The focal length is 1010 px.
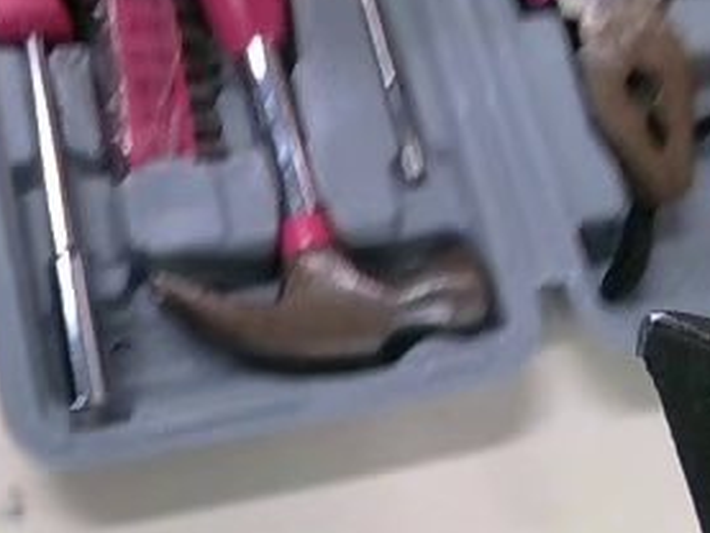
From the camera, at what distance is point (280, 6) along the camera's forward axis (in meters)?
0.242

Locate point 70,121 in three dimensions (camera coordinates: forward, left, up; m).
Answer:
(0.229, 0.067, 0.034)

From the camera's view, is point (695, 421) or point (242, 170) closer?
point (695, 421)

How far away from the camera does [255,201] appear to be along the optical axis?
0.753ft

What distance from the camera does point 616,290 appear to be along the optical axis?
9.43 inches

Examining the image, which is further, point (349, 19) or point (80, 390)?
point (349, 19)

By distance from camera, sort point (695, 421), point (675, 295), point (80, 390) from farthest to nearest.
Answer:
point (675, 295), point (80, 390), point (695, 421)

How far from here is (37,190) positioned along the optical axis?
0.226 meters

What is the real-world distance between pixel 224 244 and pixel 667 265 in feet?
0.338

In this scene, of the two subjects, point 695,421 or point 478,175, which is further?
point 478,175

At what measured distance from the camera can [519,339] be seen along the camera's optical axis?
227mm

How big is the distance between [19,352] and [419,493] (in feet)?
0.310

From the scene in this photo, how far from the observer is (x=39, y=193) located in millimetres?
226

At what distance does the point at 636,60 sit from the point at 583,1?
0.019m

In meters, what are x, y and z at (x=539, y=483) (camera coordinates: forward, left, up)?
(0.234, -0.041, -0.049)

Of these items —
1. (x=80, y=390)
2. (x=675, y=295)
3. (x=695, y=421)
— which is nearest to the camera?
(x=695, y=421)

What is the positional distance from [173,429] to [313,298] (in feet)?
0.139

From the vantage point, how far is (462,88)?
24.2 centimetres

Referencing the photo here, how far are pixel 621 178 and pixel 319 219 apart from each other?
0.073 metres

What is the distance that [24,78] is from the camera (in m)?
0.232

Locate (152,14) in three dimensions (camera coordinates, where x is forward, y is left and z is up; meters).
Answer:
(0.236, 0.048, 0.060)

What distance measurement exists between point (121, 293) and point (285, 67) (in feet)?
0.223

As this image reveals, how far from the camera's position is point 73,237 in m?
0.221
